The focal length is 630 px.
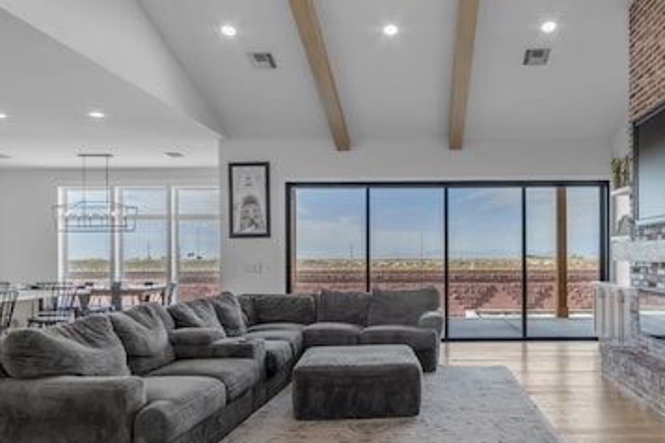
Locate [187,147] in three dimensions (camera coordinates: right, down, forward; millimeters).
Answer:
(-1993, -1017, 9337)

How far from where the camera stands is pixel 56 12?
16.5 ft

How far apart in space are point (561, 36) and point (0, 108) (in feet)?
19.3

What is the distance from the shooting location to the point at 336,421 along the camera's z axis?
444cm

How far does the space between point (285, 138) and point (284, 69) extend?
1573 millimetres

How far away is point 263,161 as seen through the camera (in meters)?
8.84

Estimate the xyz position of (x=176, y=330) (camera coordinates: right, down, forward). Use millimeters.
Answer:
(-1231, 883, 5252)

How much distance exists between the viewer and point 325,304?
715 centimetres

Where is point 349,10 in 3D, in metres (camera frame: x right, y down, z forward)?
(0.19, -2.05, 6.32)

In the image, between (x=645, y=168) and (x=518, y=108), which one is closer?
(x=645, y=168)

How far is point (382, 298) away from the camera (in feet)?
23.0

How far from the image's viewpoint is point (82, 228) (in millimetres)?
11100

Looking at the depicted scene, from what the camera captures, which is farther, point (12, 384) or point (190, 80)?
point (190, 80)

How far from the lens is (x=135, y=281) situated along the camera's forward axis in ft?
36.2

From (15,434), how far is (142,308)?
170 cm

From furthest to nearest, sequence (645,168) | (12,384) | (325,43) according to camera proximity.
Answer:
(325,43) > (645,168) > (12,384)

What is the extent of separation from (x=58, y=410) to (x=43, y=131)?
5631mm

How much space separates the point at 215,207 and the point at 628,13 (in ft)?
23.9

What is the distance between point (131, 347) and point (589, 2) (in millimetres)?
5041

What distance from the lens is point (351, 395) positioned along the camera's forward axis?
4.48 meters

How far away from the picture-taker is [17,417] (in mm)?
3433

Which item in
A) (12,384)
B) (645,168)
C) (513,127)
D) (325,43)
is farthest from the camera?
(513,127)

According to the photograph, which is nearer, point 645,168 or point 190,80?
point 645,168
